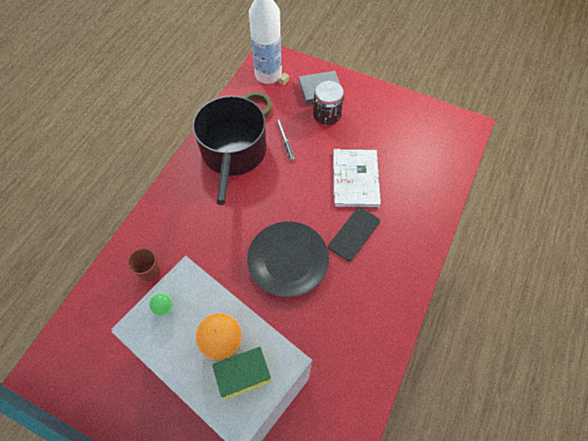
I'd like the distance from the camera to pixel (x=330, y=412). Roughly 3.3 feet.
Guess how far the jar at (x=328, y=103) is from the lens. I'd estimate 4.3 feet.
Camera-to-pixel (x=21, y=96) range? It's roughly 7.9 feet from the lens.
Tell me: pixel (x=288, y=295) or the pot at (x=231, y=133), which is nearer the camera? The closer one is pixel (x=288, y=295).
Range to the book at (x=356, y=178)? Estimated at 4.2 feet.
What distance separates the cup at (x=144, y=263) from the camera? Somewhere near 3.8 feet.
